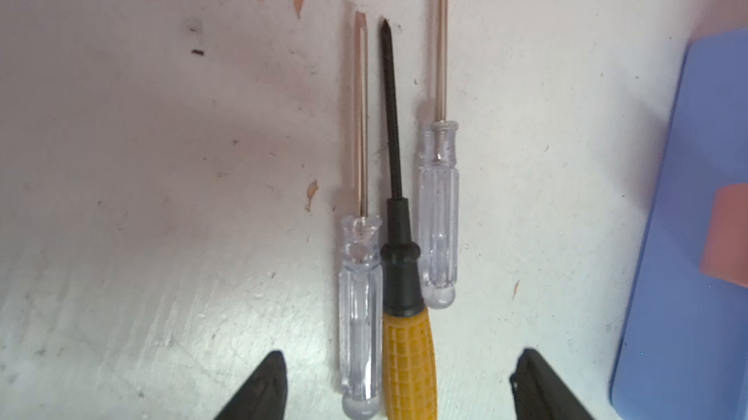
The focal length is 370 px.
### Cutting the print down the middle and keeping only the right piece, would you still have most of the pink latch?
(1) no
(2) yes
(2) yes

### Which side should I shove the pink latch from, right or left, so it slides out of the frame across the more distant side edge?
(1) right
(2) left
(1) right

